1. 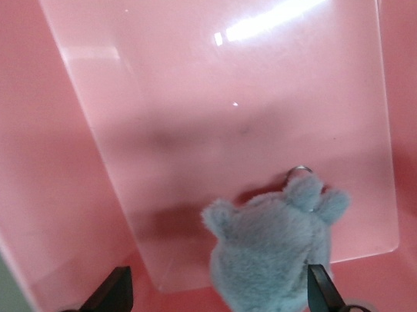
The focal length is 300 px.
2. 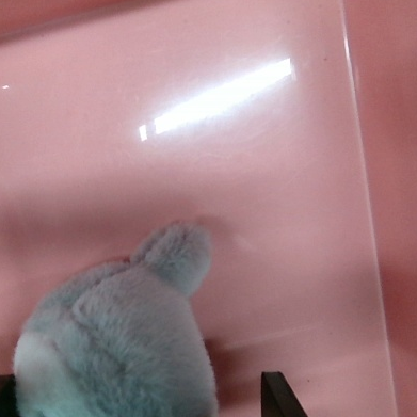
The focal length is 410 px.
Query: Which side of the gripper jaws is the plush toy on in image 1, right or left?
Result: right
